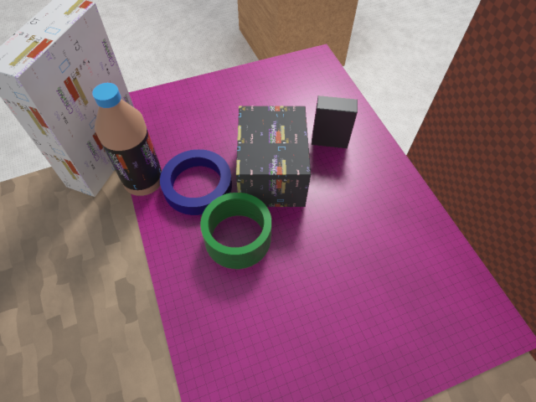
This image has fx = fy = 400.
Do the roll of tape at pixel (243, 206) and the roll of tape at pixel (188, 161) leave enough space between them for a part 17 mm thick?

no

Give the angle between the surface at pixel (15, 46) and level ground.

about 0°

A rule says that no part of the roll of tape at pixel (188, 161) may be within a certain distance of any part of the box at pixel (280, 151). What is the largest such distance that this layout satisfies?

about 12 mm

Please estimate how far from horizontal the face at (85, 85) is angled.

about 90°

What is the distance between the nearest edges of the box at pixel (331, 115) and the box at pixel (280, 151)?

about 17 mm

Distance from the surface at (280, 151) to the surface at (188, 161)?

about 161 mm

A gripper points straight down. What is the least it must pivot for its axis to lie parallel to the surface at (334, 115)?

about 0°

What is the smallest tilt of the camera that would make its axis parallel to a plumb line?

about 32°

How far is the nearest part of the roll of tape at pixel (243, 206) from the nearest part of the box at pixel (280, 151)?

about 5 mm

